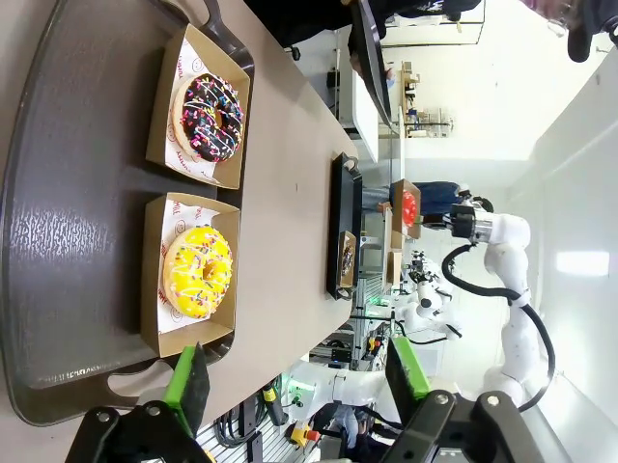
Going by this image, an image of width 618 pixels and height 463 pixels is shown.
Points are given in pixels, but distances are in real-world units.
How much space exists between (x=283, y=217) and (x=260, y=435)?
630 millimetres

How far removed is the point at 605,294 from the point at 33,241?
3.245 m

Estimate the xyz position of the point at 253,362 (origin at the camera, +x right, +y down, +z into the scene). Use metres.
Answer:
(-0.085, 0.197, 0.515)

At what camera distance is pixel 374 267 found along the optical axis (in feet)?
10.220

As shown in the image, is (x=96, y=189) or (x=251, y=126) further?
(x=251, y=126)

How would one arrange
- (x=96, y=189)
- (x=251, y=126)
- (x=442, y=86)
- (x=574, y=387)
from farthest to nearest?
(x=442, y=86)
(x=574, y=387)
(x=251, y=126)
(x=96, y=189)

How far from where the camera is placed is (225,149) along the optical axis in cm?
34.7

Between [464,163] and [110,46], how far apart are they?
490.4 cm

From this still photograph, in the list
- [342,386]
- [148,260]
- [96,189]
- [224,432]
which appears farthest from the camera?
[342,386]

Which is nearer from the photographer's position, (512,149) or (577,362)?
(577,362)

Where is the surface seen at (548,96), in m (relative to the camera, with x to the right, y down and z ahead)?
(2.900, -1.671, 3.262)

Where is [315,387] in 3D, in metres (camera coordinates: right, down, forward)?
(0.022, 0.463, 1.000)

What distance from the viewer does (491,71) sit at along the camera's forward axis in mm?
4313

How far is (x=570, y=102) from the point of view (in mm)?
2703

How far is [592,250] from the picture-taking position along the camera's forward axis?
2.352 meters

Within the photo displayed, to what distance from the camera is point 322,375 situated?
3.367 ft

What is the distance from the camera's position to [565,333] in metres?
2.634

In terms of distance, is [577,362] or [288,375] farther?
[577,362]

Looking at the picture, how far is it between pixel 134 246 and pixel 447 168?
4.855m

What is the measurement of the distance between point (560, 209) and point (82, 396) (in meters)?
4.013

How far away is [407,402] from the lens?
103 millimetres

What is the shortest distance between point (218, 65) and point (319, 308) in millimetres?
609

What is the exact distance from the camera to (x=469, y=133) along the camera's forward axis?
4.441 meters
